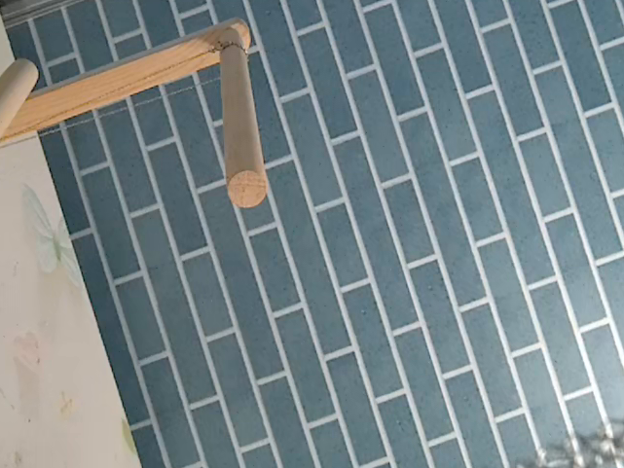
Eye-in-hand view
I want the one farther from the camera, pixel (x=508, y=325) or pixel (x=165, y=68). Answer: pixel (x=508, y=325)
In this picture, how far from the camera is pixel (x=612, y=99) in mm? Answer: 714
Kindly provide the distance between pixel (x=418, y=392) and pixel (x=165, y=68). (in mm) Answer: 465
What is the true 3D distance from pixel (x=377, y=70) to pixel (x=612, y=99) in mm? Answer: 269
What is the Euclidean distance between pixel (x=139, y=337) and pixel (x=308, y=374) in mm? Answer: 197
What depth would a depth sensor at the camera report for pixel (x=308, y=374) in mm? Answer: 769
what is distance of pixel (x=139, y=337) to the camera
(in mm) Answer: 778
